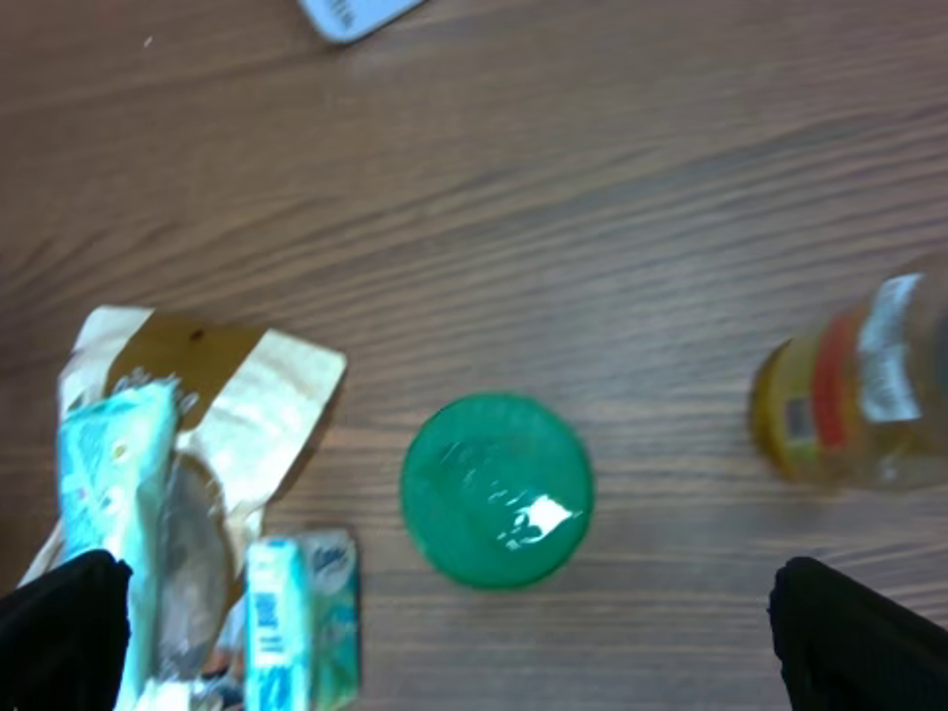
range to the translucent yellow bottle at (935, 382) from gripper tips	12 centimetres
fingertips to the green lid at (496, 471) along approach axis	10 centimetres
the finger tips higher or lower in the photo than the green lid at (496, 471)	lower
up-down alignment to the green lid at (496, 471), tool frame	down by 5 centimetres
